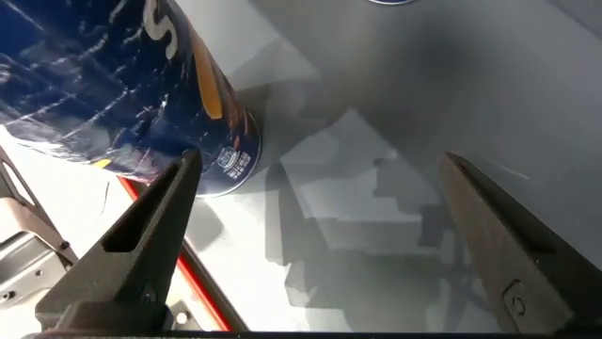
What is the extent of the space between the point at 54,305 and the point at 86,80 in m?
0.050

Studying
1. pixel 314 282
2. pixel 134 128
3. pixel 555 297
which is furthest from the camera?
pixel 314 282

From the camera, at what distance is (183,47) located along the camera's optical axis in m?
0.102

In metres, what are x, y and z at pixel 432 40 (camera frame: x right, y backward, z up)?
(0.096, -0.222, 0.094)

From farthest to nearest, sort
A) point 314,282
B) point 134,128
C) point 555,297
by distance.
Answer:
point 314,282 > point 134,128 > point 555,297

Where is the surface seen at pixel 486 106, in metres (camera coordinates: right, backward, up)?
(0.127, -0.207, 0.042)

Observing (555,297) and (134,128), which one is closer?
(555,297)

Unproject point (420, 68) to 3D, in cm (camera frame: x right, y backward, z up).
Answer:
(8.6, -21.7, 7.1)

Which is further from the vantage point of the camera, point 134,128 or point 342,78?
point 342,78

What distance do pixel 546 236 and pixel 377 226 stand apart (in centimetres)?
11.7

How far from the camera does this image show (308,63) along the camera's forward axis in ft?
0.739

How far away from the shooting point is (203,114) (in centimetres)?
12.3

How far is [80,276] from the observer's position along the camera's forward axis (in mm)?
68

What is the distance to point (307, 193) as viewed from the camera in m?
0.202

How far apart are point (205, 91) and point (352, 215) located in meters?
0.120

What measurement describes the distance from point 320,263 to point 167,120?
5.04 inches

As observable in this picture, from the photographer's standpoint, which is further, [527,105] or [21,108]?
[527,105]

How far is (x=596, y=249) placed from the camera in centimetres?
18.2

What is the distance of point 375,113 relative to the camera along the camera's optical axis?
212mm

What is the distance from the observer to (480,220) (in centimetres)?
9.4

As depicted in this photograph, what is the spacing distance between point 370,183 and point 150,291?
0.150 metres

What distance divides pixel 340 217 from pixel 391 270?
0.144ft

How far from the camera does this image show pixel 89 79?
0.243ft
